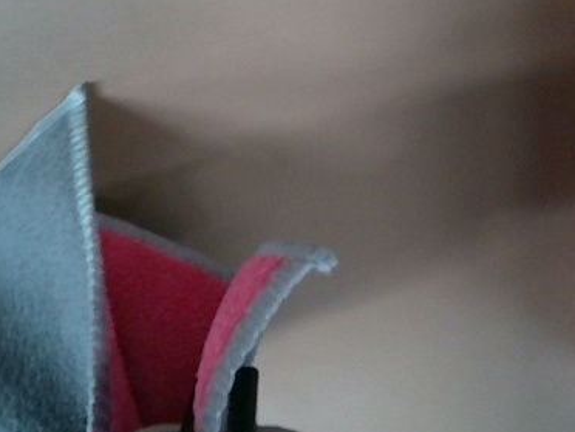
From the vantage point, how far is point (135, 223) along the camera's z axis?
231 millimetres

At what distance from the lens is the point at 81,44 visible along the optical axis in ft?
0.617

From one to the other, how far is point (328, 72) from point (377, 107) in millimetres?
21

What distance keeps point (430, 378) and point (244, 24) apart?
0.605 feet

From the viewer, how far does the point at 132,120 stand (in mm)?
204

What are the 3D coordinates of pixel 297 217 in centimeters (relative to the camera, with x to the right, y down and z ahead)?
(0.4, 0.0, 22.9)

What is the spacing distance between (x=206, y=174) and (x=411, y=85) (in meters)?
0.079

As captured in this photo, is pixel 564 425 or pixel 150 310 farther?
pixel 564 425

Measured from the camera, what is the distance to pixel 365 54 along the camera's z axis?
191mm

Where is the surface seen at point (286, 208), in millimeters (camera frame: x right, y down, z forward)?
(0, -3, 226)

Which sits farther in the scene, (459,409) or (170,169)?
(459,409)

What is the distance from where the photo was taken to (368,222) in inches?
9.07

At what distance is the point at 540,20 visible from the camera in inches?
7.31

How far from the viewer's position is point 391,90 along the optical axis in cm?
19.9

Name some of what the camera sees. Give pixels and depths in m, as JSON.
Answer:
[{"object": "cloth", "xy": [3, 322], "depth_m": 0.209}]

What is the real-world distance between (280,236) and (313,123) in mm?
50

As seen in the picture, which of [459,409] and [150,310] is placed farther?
[459,409]

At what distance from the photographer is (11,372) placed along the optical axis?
0.671ft
